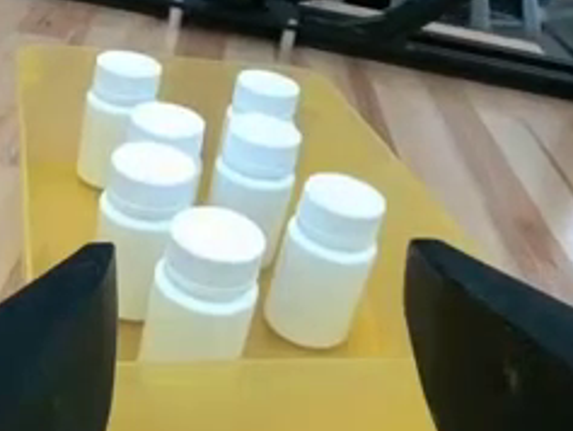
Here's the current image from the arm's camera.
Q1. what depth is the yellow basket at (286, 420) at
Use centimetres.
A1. Around 25.7 cm.

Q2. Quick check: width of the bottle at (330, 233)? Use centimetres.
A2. Around 3.8 cm.

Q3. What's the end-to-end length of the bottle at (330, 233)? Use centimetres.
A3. Around 7.6 cm.

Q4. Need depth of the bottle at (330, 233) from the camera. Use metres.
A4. Around 0.325 m.

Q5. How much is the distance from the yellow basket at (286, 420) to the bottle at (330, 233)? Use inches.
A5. Around 3.6 in.

